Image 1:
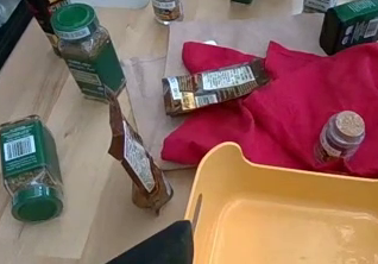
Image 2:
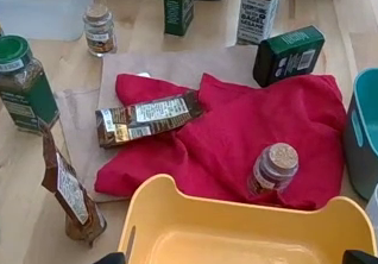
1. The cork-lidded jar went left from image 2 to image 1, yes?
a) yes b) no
b)
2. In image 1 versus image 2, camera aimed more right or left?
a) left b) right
a)
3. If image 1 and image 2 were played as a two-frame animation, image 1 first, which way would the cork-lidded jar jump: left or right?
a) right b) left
b)
